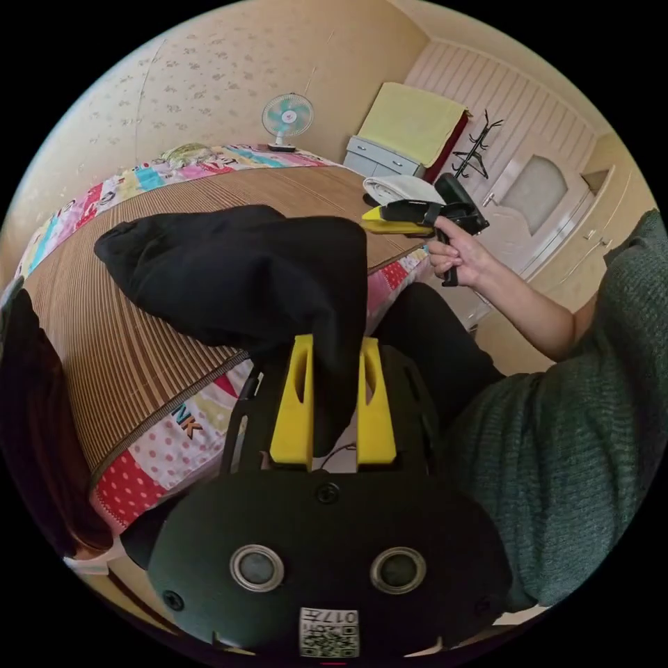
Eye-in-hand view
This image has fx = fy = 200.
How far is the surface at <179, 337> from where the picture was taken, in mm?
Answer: 234 millimeters
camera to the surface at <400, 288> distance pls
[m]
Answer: 0.519 meters
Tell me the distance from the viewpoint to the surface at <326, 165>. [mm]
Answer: 975 millimeters
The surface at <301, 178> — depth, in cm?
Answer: 73.1 centimeters
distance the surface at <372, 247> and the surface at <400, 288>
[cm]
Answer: 14.7 centimeters
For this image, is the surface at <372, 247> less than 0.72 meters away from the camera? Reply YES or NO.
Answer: YES
